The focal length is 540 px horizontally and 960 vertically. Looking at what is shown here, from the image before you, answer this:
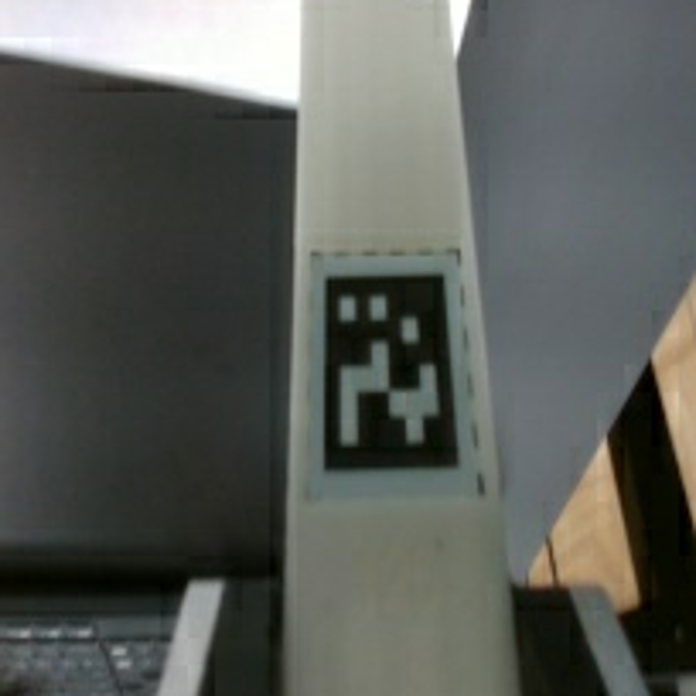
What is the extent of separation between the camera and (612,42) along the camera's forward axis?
22.2cm

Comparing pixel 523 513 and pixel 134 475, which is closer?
pixel 134 475

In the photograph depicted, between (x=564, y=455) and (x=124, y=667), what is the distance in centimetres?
36.2

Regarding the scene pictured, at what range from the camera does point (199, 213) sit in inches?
9.86

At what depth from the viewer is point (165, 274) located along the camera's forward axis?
26.8cm

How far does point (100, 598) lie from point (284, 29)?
33.6 cm

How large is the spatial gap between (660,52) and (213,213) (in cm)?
19.9

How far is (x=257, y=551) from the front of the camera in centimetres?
41.5

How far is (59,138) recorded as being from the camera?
226 mm

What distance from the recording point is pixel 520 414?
349mm

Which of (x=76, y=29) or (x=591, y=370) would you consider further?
(x=591, y=370)

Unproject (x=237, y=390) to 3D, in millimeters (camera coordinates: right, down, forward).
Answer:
(-65, 14, 317)

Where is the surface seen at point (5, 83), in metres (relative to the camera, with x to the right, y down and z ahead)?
(-0.134, -0.058, 0.212)

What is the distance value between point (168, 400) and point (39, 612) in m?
0.17

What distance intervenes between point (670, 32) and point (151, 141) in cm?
21.9

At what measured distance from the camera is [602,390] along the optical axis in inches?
13.49

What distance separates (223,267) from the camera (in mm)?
268

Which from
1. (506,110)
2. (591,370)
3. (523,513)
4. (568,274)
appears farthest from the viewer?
(523,513)

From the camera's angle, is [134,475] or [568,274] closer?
[568,274]

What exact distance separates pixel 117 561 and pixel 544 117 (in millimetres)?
342

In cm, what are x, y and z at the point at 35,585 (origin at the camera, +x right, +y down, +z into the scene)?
(-23.7, 10.1, 41.6)

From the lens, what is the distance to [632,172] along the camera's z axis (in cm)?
25.7

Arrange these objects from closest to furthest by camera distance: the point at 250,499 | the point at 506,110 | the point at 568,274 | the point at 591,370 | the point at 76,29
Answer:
1. the point at 76,29
2. the point at 506,110
3. the point at 568,274
4. the point at 591,370
5. the point at 250,499
